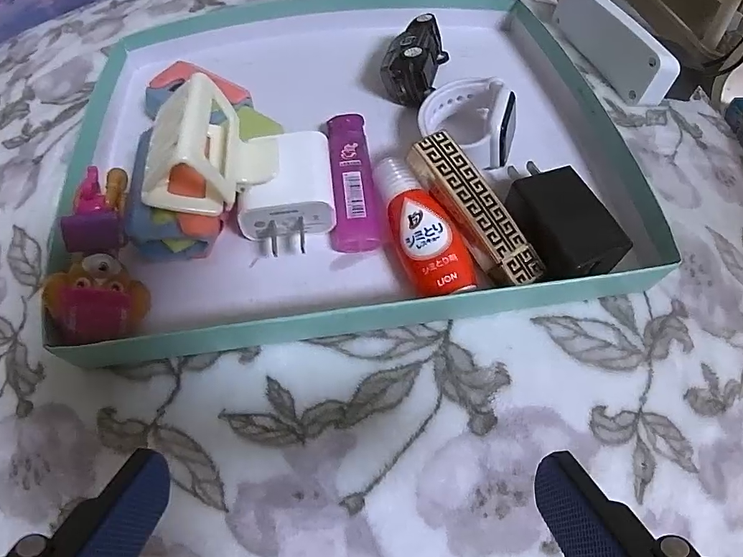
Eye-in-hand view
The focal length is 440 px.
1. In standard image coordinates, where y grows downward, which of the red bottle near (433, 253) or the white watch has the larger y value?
The red bottle
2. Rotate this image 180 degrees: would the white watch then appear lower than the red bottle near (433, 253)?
Yes
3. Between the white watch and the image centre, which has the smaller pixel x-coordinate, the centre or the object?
The centre
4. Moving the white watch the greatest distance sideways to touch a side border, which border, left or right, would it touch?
Left
